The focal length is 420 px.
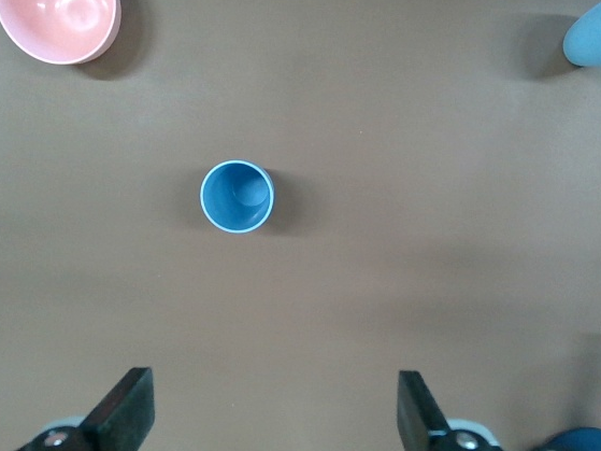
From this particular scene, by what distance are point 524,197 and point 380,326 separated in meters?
0.262

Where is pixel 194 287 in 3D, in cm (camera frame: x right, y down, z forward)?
(-14.9, 8.7, 58.3)

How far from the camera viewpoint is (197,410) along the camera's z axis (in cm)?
62.1

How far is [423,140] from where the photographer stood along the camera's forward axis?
0.538 metres

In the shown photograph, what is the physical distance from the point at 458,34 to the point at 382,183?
0.205 metres

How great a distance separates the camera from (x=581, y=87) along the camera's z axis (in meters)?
0.521

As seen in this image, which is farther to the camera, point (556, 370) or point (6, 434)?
point (6, 434)

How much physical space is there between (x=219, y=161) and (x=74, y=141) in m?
0.193

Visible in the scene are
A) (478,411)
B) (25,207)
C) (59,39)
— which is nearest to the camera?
(59,39)

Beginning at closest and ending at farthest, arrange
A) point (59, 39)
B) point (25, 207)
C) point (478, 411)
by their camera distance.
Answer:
point (59, 39)
point (25, 207)
point (478, 411)

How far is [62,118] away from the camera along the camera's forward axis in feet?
1.783

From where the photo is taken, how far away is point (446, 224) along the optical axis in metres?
0.558

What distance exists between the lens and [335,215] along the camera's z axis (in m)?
0.559

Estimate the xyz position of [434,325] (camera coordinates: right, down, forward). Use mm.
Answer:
(191, 142, 586)

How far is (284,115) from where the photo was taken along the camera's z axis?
536mm

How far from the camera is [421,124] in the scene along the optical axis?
0.534m

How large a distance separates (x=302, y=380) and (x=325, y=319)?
10.2 cm

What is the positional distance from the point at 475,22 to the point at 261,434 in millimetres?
642

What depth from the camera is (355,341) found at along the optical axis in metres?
0.593

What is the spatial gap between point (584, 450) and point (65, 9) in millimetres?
902

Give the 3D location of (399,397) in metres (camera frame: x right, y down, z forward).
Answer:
(0.034, 0.060, 0.143)

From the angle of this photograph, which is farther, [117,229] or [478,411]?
[478,411]

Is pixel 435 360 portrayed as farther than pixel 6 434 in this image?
No
